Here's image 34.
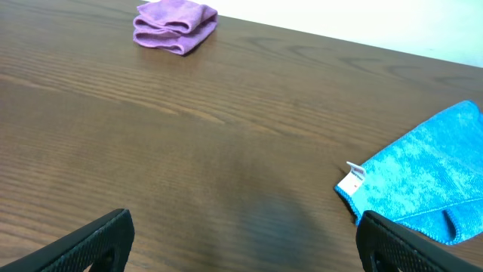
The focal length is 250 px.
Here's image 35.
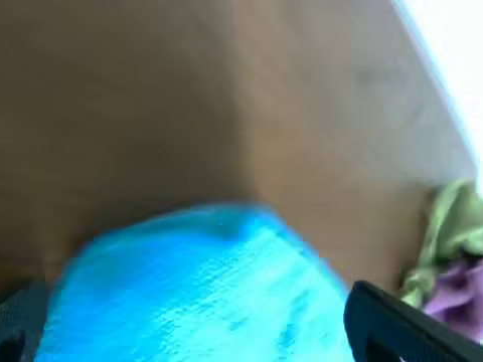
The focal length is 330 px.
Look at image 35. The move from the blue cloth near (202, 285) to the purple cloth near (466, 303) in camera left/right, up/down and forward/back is 11.8 inches to the right, 3.6 inches down and 8.7 inches forward.
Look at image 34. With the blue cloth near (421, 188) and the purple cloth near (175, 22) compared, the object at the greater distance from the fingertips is the purple cloth.
